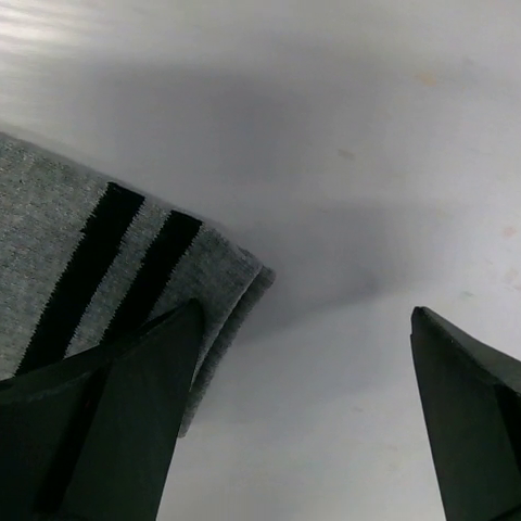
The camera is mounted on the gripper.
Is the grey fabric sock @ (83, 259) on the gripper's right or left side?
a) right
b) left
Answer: b) left
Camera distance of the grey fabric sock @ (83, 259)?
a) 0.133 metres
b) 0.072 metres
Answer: a) 0.133 metres
